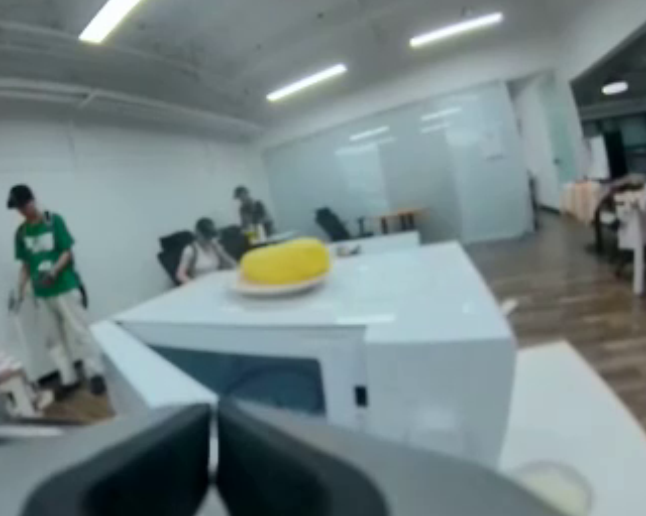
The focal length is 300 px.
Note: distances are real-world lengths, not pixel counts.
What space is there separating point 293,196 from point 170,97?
288.1cm

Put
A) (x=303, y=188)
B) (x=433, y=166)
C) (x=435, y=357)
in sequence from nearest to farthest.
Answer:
(x=435, y=357)
(x=433, y=166)
(x=303, y=188)

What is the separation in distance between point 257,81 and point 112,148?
323.6 centimetres

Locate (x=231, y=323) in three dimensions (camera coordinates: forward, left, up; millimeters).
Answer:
(282, 86, -65)

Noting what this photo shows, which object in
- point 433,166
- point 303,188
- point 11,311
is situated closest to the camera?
point 11,311

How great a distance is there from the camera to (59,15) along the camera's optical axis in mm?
1769

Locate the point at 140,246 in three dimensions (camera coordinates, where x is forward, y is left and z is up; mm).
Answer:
(3175, 2150, 135)

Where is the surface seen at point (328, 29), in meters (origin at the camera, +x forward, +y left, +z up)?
(3.985, -0.290, 3.316)

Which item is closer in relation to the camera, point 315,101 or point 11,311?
point 11,311

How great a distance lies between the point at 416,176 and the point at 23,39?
217.60 inches

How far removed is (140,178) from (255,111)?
3.238m

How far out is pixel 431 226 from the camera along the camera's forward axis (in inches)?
202.32

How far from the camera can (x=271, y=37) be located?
4046 mm

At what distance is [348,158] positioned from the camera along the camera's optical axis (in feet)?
17.581

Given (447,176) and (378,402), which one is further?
(447,176)

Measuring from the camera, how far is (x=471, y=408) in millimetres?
193

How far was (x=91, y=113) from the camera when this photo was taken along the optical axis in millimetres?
2669

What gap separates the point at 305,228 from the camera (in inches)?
228.93

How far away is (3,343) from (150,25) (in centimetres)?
392.0

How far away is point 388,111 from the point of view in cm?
495.8

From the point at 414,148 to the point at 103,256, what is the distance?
15.739 ft

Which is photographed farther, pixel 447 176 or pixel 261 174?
pixel 261 174

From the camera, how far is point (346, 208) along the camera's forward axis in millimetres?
5528
